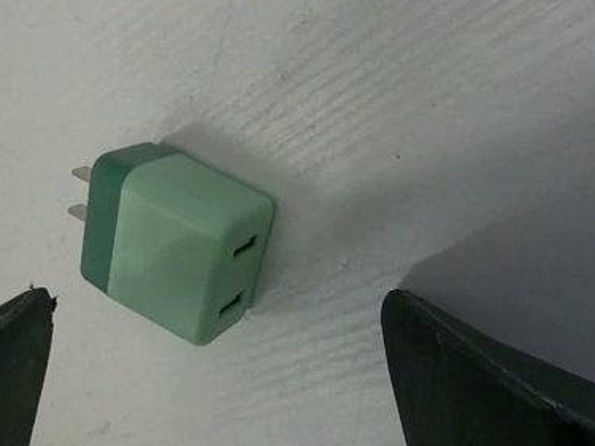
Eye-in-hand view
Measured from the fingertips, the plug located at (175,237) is 0.8 in away.
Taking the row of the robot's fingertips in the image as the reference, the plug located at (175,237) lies above it.
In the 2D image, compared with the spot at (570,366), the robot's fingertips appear higher.
